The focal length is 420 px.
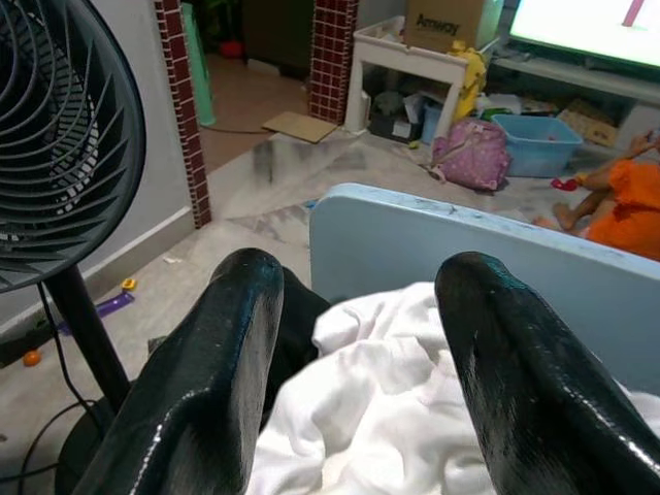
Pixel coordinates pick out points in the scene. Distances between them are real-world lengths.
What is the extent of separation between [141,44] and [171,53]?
7.5 centimetres

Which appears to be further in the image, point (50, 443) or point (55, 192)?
point (50, 443)

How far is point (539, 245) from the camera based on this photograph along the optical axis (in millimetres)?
340

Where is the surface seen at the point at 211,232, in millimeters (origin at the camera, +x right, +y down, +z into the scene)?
(-393, -42, 1353)

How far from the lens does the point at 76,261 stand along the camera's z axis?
1.235 ft

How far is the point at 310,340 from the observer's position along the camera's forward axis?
0.962ft

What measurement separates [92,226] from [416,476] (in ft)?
1.077

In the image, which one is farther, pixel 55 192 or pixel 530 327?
pixel 55 192

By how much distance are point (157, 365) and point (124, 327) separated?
1134 millimetres

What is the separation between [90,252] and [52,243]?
0.111ft

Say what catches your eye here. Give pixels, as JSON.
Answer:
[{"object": "bright screen", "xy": [592, 29]}]

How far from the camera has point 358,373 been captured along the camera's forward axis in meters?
0.262

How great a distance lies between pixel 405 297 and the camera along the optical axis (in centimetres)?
32.0

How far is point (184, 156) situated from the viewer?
120.0 centimetres

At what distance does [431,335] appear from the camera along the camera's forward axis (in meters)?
0.276

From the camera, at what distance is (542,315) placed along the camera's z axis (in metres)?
0.068

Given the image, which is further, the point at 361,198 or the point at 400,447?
the point at 361,198

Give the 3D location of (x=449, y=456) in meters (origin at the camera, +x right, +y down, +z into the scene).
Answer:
(0.058, 0.105, 0.207)
